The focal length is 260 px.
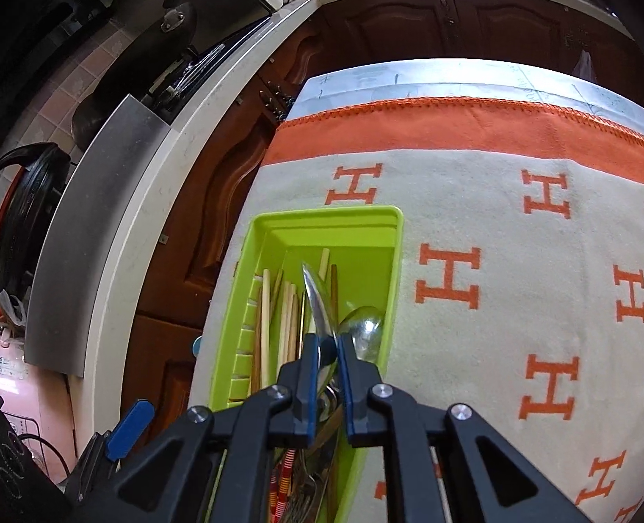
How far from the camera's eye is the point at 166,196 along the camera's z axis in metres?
0.246

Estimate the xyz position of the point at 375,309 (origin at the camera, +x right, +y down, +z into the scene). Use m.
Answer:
(0.038, 0.034, 0.179)

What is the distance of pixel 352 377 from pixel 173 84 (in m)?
0.634

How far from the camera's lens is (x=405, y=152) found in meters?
0.218

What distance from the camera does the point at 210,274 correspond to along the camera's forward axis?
346mm

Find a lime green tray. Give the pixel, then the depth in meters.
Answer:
[324,215], 0.177 meters

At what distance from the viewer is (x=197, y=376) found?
0.756 feet

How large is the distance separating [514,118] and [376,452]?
12.70 inches

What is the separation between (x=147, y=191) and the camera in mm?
225

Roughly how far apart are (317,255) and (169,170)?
0.197m

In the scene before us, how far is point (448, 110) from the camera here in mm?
215

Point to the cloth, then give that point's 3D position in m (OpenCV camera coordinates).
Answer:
[493,236], at (0.126, -0.020, 0.160)

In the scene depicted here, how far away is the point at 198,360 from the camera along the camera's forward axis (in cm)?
23.8

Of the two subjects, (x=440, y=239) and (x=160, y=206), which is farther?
(x=160, y=206)

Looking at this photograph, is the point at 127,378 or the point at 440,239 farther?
the point at 127,378

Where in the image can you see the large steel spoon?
(318, 299)

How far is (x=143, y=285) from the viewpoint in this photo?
0.811 ft

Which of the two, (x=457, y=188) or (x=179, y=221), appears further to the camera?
(x=179, y=221)

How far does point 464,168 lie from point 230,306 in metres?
0.220

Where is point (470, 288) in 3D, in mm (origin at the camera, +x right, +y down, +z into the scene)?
(101, 18, 156)
